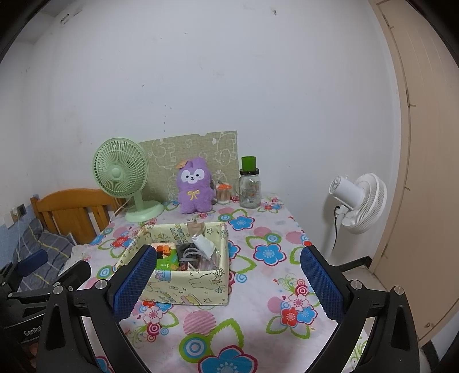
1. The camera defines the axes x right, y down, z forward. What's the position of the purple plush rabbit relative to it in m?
-0.130, -0.071, 0.664
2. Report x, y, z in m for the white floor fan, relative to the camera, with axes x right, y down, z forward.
0.589, 0.003, 0.600
